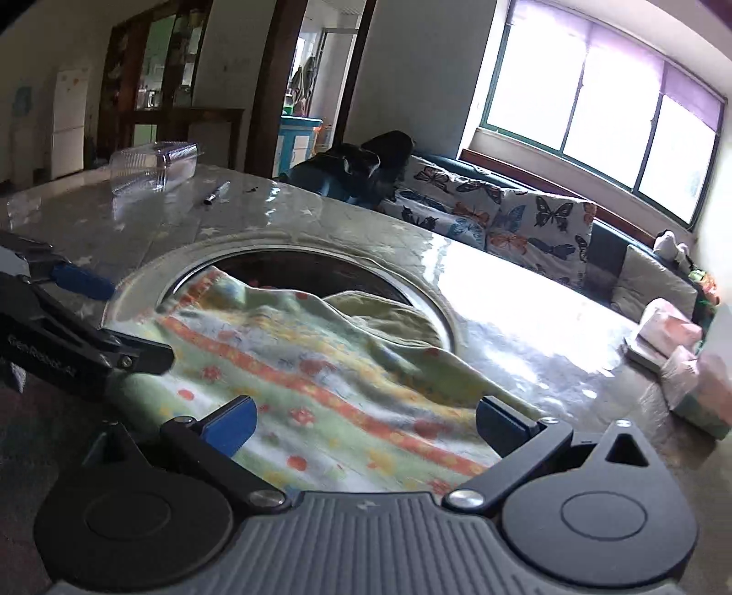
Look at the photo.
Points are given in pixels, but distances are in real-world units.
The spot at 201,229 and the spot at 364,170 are 125 cm apart.
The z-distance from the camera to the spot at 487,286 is 41 cm.
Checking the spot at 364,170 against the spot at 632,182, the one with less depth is the spot at 364,170.
